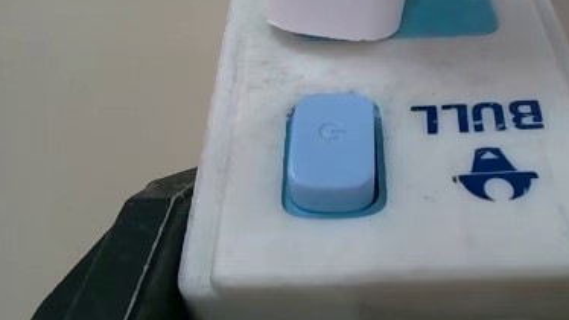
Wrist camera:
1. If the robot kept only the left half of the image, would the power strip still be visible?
No
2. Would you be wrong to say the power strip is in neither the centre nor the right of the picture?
Yes
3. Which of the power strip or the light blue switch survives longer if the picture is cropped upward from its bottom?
The light blue switch
